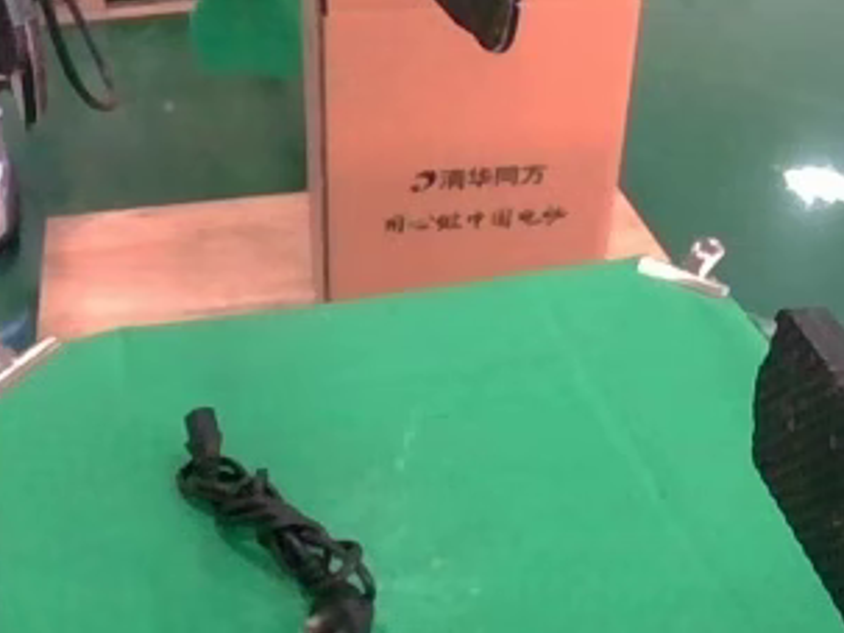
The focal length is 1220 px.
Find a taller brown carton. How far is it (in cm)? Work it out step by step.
Pixel: (469, 138)
Opposite edges: (309, 65), (635, 54)
Span in pixels = √((635 - 309)² + (65 - 54)²) = 326 px
Physical span ≈ 40.7 cm
Distance = focal length × physical span / span in pixels = 1220 × 40.7 / 326 = 152.3 cm
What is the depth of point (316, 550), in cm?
73.5
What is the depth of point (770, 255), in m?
2.246
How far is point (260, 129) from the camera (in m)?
2.749
